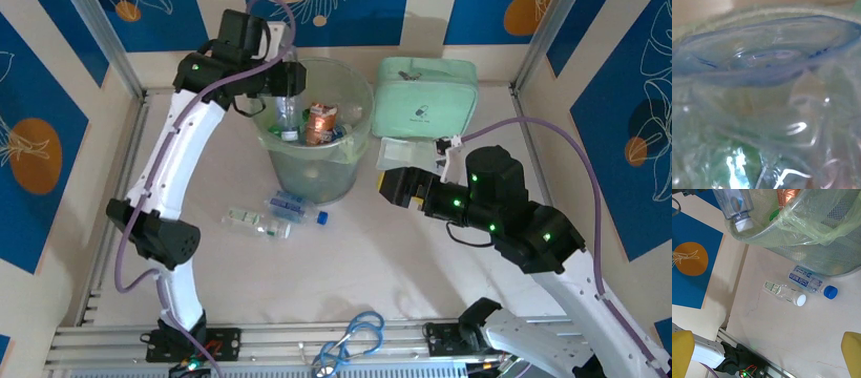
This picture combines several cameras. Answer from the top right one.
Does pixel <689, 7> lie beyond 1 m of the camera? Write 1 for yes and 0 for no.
0
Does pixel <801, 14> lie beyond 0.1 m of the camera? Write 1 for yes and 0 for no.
1
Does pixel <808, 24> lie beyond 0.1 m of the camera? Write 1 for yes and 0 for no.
1
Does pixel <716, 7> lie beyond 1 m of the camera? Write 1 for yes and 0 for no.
0
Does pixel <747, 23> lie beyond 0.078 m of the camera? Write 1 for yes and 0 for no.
1
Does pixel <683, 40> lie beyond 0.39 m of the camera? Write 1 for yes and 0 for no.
0
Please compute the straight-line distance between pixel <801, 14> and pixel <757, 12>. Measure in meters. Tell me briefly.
Around 0.035 m.
